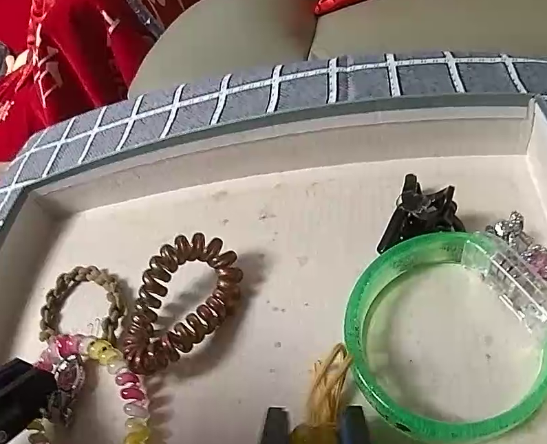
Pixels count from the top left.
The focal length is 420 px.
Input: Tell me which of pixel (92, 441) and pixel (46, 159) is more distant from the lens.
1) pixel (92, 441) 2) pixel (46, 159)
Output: 2
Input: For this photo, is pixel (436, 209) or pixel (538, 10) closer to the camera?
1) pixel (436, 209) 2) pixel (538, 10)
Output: 1
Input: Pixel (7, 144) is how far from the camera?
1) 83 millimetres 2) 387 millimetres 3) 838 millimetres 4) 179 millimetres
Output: 3
